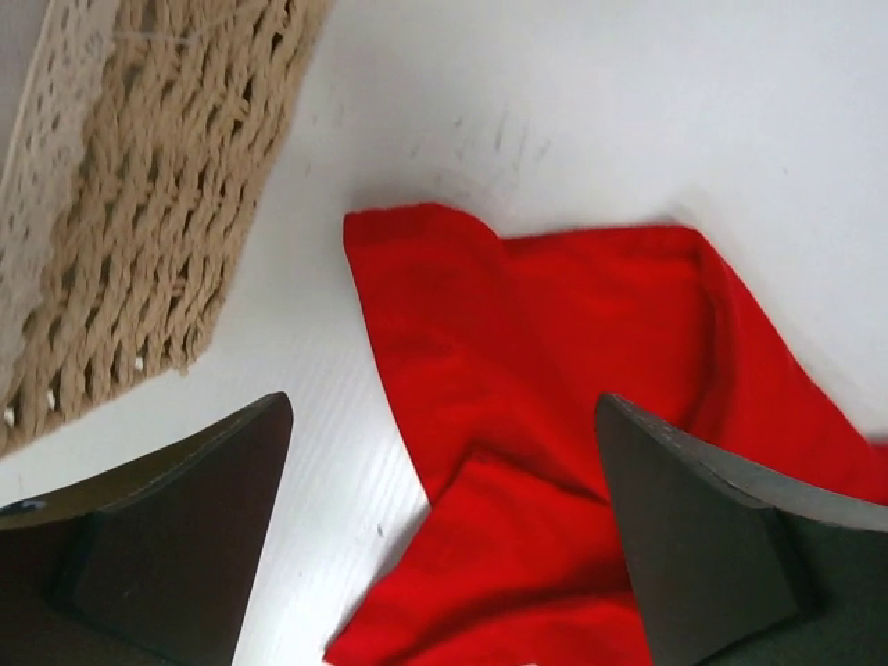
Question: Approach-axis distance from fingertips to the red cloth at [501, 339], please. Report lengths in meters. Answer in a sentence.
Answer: It's 0.087 m.

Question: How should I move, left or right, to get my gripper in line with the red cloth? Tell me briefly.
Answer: Looks like right.

